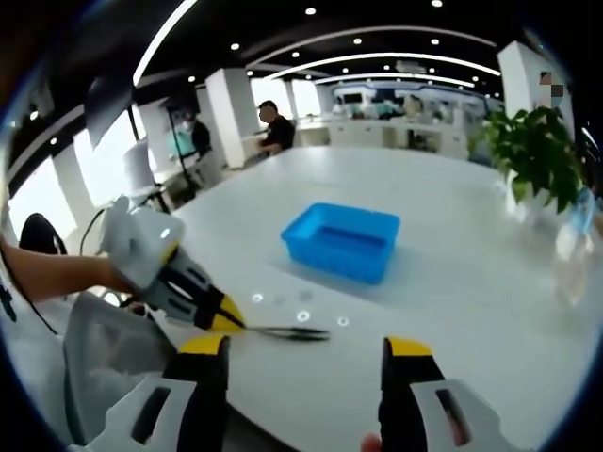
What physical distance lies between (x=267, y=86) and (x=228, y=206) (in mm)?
5145

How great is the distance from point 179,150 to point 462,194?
1975 millimetres

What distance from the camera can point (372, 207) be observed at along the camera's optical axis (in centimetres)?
44.7

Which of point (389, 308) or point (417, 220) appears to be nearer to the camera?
point (389, 308)

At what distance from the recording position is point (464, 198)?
0.426 m

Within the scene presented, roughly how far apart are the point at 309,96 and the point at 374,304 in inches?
244.13

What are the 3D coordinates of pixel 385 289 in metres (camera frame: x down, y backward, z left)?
(0.070, -0.263, -0.116)

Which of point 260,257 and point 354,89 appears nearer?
point 260,257

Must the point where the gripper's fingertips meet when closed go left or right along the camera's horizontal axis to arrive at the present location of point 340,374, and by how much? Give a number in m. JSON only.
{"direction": "right", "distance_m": 0.036}

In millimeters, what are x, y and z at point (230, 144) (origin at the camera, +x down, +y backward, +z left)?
(-1935, -3509, 1490)

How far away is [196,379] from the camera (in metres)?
0.059

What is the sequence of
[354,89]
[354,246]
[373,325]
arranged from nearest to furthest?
1. [373,325]
2. [354,246]
3. [354,89]

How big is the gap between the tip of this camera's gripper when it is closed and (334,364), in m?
0.106

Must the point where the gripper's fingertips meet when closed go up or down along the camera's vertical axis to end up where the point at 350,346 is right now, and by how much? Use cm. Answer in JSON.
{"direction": "down", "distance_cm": 6.2}

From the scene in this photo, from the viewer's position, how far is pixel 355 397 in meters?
0.155

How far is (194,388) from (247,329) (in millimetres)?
206

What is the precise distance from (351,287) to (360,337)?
81mm

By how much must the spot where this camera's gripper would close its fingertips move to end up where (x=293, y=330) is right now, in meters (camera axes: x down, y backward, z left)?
(0.054, -0.111, 0.018)

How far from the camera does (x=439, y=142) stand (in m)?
1.836

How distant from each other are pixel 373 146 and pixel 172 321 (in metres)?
2.639

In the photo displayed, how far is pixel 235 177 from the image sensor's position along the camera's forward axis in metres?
0.881

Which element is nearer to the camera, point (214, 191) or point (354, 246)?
point (354, 246)

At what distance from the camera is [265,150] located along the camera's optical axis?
6.609 feet

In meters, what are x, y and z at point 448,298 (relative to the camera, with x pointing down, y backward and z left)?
(0.082, -0.222, -0.204)

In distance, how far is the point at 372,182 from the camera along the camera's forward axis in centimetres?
56.9

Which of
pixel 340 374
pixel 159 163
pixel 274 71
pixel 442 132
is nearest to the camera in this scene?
pixel 340 374

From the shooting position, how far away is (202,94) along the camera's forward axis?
318.0 centimetres
